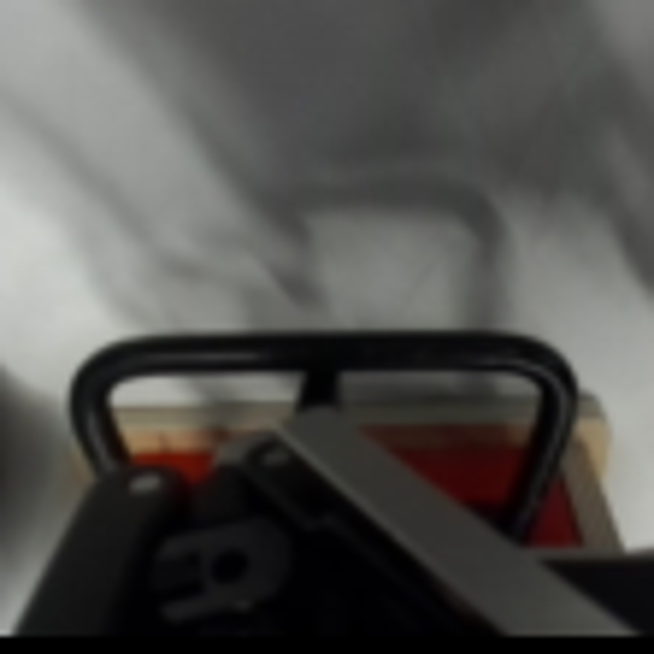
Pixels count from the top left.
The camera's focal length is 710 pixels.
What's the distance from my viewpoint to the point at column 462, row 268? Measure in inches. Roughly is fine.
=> I'd estimate 7in.
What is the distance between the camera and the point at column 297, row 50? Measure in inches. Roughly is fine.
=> The point at column 297, row 50 sits about 6in away.
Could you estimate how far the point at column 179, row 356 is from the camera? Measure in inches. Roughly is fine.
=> 5in, roughly.
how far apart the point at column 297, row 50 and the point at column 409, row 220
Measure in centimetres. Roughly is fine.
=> Just about 5cm.
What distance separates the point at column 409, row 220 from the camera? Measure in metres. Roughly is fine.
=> Around 0.17m.
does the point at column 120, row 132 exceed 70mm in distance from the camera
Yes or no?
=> yes
